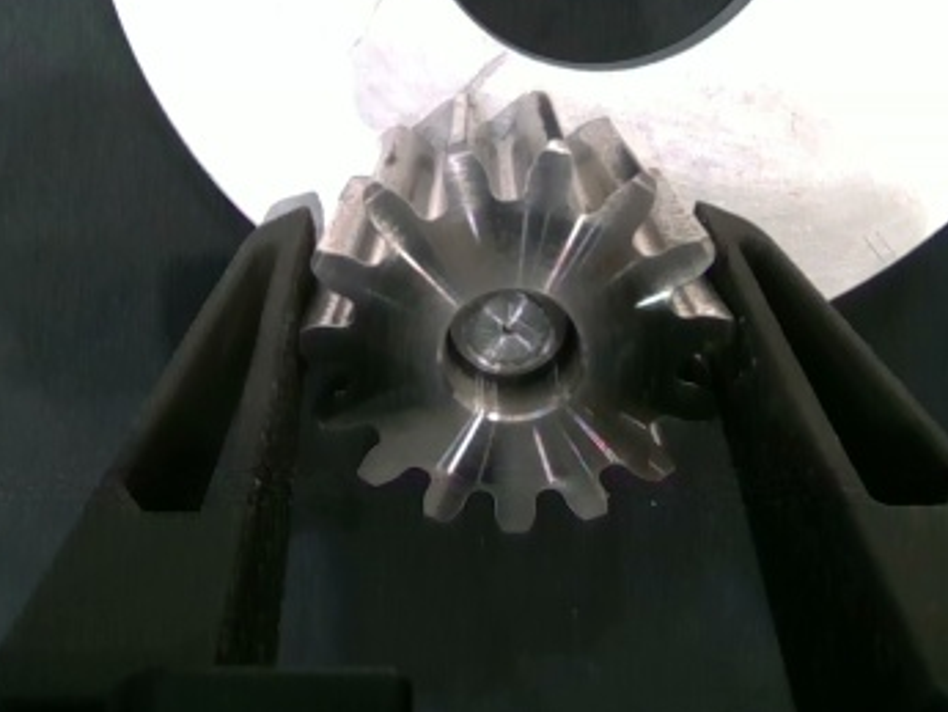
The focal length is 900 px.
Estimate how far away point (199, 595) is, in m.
0.069
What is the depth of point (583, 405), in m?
0.102
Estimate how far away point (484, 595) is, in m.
0.160
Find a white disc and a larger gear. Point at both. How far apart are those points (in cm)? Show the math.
White disc: pixel (853, 108), depth ≈ 12.1 cm
Larger gear: pixel (517, 323), depth ≈ 10.1 cm
Difference across the image ≈ 5.6 cm
Depth difference = 12.1 − 10.1 = 2.0 cm
Distance = √(difference across the image² + depth difference²) = √(5.6² + 2.0²) = 5.9 cm
